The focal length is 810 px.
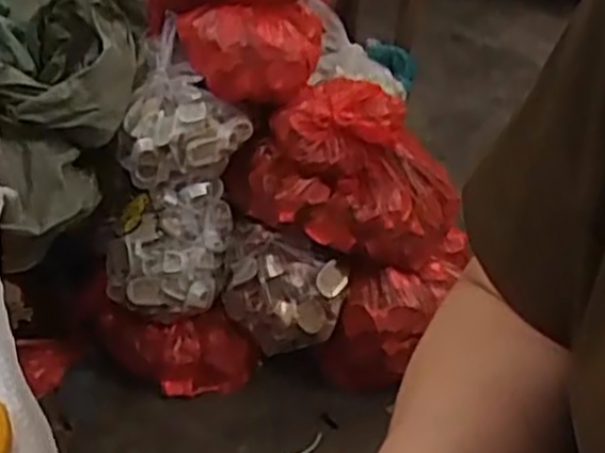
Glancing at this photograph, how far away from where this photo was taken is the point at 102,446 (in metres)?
1.176

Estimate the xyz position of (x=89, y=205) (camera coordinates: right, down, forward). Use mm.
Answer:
(-319, -32, 1202)

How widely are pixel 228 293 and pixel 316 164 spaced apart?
0.238m

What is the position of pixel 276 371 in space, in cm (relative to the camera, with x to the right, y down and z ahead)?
(-4.2, 23.8, 133.4)

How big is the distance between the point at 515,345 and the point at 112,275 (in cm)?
97.5

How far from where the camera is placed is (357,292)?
1291mm

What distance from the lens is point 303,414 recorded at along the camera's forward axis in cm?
128.0

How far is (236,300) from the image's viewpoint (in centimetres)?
123.4

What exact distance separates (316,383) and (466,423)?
1032 millimetres

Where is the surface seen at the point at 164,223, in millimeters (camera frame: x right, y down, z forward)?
(-206, -5, 1207)

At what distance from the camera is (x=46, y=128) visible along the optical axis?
3.664 feet

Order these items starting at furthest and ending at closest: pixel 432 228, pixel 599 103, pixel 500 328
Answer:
pixel 432 228
pixel 500 328
pixel 599 103

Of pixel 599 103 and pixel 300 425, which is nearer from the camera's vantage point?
pixel 599 103

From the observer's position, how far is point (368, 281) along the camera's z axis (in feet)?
4.249

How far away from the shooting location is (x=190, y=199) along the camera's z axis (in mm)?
1234

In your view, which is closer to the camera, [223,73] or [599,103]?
[599,103]

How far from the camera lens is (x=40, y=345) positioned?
1210mm

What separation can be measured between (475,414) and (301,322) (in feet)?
2.979

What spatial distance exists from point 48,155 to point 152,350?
0.334 m

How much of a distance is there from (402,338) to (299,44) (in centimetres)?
48.6

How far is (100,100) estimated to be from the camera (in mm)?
1182

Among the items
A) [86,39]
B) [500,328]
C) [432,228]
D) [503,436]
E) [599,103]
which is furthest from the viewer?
[432,228]

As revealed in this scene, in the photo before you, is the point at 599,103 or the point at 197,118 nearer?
the point at 599,103
